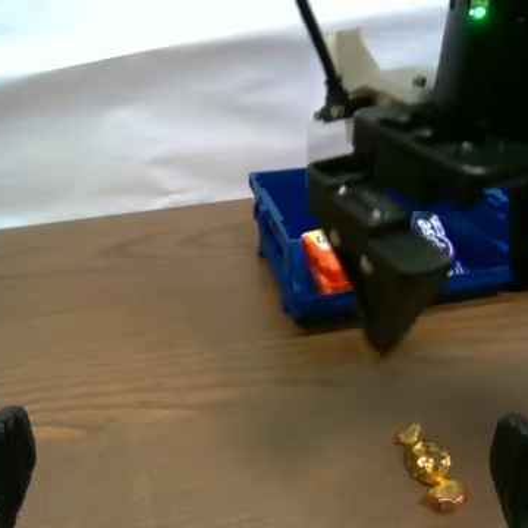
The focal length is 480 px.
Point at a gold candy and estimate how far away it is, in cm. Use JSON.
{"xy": [427, 456], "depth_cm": 27.3}
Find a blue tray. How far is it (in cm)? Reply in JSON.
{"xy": [475, 225], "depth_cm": 43.5}
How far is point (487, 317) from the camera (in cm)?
39.4
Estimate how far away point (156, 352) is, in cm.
37.8
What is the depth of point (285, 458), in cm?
28.8
